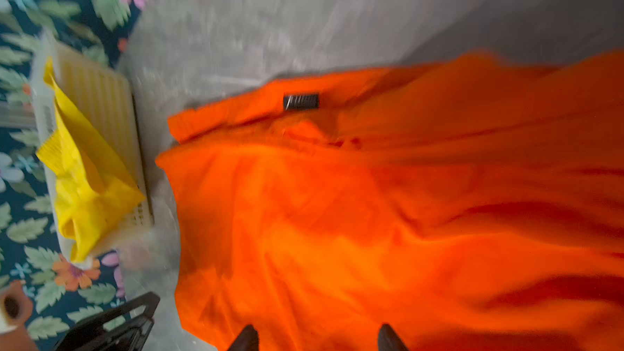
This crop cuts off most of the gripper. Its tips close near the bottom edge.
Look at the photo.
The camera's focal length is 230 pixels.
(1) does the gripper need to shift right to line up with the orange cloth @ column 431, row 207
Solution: yes
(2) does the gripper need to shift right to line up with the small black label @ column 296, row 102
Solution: no
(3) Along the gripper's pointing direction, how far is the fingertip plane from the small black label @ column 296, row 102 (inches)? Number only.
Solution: 6.9
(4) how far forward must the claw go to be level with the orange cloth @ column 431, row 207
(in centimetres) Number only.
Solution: 6.8
